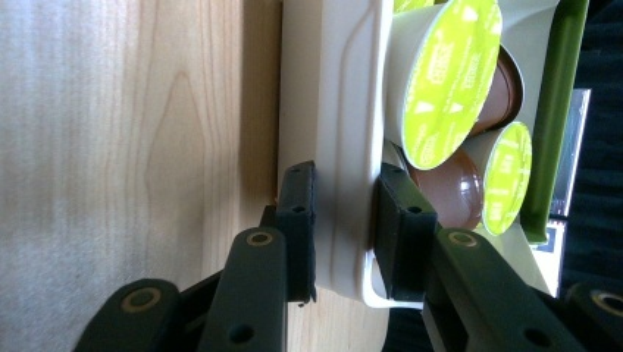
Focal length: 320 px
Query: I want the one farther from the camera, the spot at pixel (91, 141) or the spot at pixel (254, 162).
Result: the spot at pixel (254, 162)
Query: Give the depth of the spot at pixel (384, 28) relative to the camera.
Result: roughly 7.7 centimeters
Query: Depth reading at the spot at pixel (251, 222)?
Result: roughly 14.0 centimeters
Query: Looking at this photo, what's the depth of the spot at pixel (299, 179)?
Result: roughly 8.8 centimeters
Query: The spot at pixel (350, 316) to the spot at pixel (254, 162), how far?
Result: roughly 24.7 centimeters
